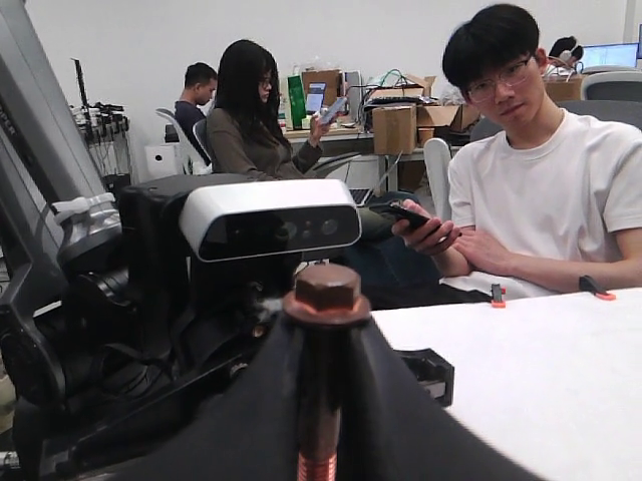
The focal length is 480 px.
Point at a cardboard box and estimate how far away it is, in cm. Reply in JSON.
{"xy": [393, 122], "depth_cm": 198.2}
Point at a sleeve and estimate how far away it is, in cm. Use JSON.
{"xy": [623, 207], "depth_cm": 81.3}
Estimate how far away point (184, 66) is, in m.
3.359
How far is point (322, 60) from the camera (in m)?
3.371
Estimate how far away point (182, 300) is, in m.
0.246
